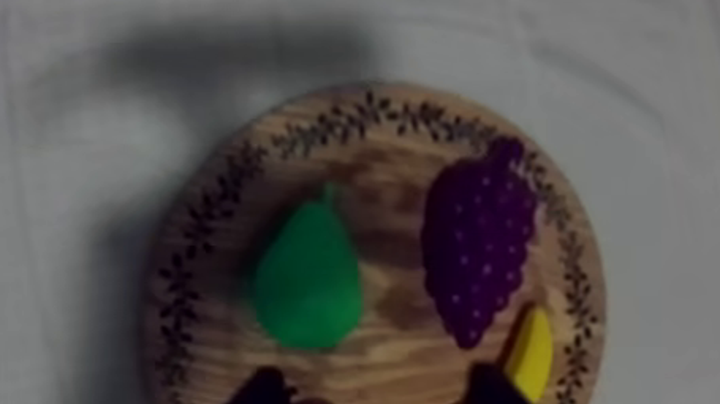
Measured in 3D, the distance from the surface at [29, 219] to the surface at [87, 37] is 113mm.
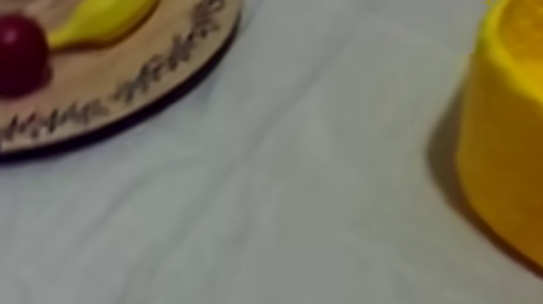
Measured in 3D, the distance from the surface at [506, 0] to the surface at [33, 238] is 271mm.
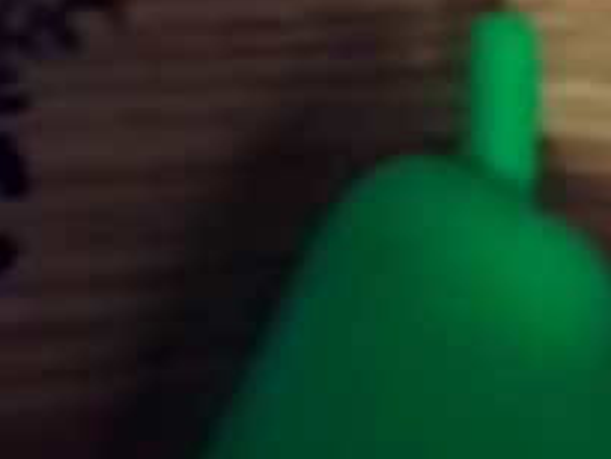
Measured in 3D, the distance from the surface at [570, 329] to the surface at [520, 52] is 29mm.
